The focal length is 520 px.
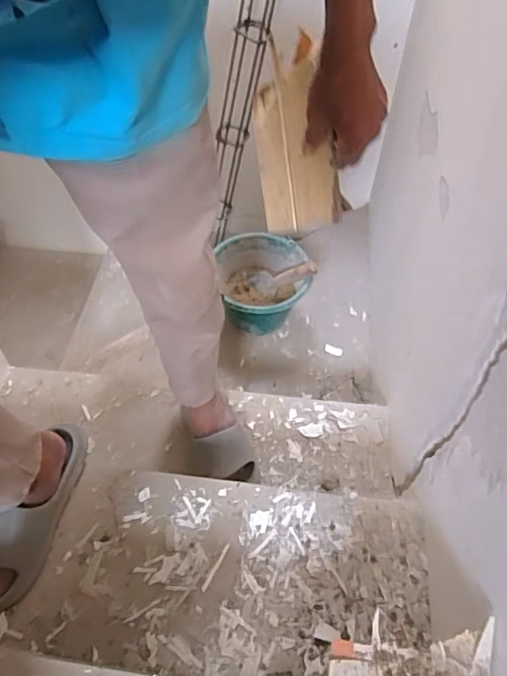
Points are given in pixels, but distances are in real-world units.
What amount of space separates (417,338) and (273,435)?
1.109 feet

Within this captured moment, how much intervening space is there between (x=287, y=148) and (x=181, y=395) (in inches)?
19.18

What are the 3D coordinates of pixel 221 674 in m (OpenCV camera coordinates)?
(-0.041, 0.428, 0.641)

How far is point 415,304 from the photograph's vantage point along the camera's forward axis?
982 millimetres

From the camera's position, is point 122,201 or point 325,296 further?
point 325,296

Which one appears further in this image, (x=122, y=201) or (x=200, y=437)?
(x=200, y=437)

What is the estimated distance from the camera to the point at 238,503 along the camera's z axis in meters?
0.78

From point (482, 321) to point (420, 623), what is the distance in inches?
15.97

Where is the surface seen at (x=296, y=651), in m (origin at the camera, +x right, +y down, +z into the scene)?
(0.056, 0.406, 0.656)

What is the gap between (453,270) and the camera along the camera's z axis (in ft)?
2.54

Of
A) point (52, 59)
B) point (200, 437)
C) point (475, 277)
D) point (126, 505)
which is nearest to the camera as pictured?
point (52, 59)

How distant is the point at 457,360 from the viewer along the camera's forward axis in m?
0.71

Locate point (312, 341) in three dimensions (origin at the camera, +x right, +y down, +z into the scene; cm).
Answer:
(15.7, 1.3, 141.7)

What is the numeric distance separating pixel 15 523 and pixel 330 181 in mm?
609

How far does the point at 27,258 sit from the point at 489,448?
196.1 cm

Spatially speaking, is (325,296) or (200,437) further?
(325,296)

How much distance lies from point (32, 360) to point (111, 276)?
0.41 metres

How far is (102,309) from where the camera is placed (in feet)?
5.66

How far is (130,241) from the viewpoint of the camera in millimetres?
603

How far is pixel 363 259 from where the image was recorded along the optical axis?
5.298ft

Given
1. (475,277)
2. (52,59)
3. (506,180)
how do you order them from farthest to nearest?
(475,277) → (506,180) → (52,59)

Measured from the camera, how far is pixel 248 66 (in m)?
1.34

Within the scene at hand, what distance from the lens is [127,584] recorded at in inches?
27.88
